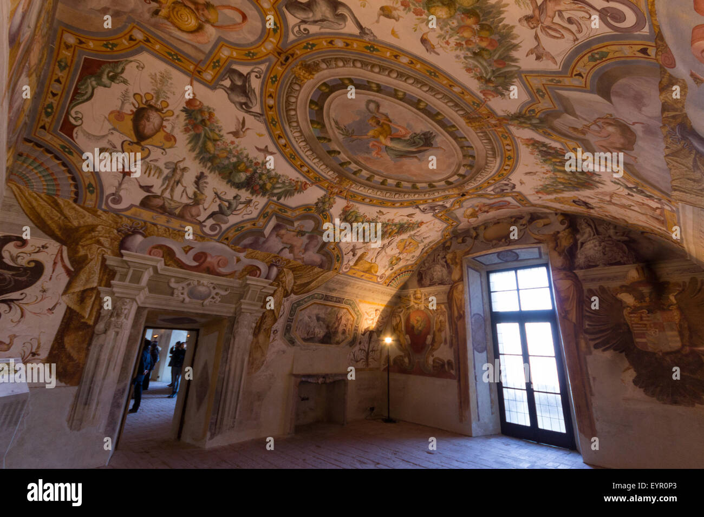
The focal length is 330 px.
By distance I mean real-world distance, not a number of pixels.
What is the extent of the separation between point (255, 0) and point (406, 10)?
147 cm

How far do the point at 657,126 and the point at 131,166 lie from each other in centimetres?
641

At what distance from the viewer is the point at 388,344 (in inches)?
410

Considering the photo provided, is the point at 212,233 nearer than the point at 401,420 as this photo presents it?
Yes

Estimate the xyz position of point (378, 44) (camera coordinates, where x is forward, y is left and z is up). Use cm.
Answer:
(360, -29, 236)

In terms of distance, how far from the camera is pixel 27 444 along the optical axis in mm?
4570

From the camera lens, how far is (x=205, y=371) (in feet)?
23.5

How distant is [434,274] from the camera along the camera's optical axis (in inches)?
382

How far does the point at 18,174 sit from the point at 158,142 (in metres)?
1.73

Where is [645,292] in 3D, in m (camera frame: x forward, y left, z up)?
(6.28, -5.62, -0.66)

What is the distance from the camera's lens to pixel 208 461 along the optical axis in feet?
18.6

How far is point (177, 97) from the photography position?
14.1 ft

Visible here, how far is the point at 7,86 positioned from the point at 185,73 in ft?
6.83

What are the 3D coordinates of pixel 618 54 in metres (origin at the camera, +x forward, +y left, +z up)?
(2.75, -2.24, 1.71)

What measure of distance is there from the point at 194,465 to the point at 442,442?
513 centimetres

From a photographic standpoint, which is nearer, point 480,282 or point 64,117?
point 64,117

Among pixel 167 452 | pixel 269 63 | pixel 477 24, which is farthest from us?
pixel 167 452

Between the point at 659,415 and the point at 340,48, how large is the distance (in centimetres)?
790

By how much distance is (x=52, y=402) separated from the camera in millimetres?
4848

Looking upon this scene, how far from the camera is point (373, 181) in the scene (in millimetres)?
6328

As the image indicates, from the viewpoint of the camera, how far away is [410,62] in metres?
3.77
